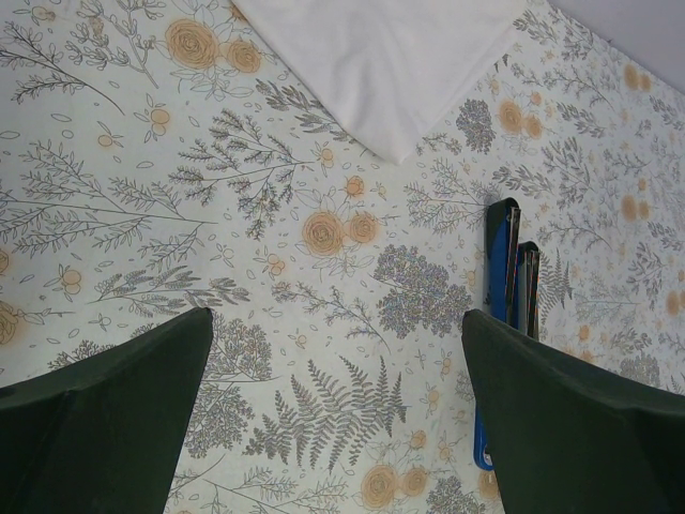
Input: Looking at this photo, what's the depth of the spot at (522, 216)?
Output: Its depth is about 492mm.
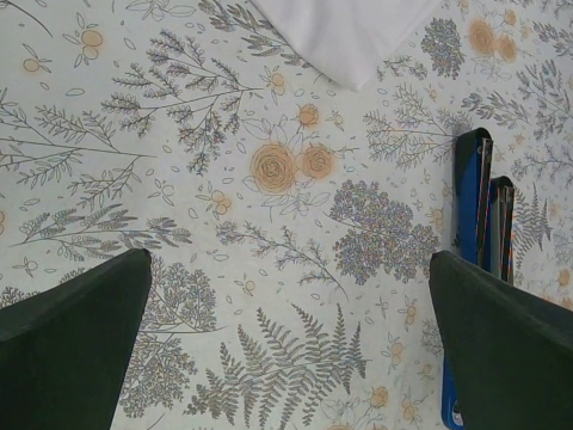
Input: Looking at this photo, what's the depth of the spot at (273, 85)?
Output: Its depth is about 370mm.
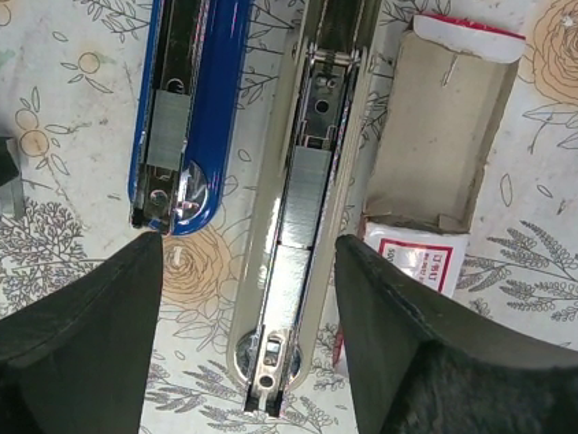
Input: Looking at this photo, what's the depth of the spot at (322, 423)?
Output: Its depth is about 251mm.
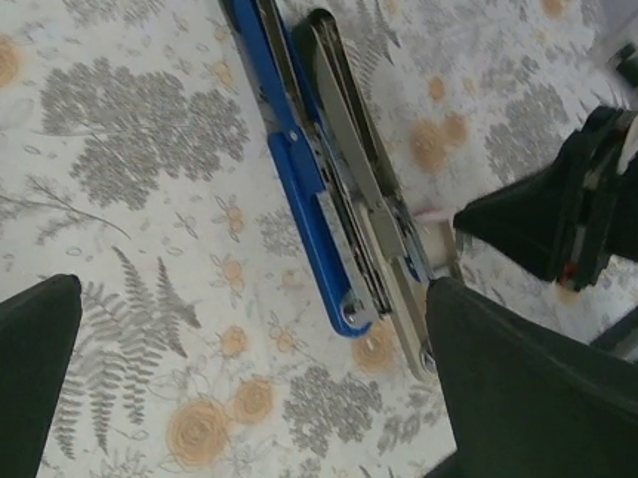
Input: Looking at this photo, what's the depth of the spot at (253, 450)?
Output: Its depth is about 362mm.
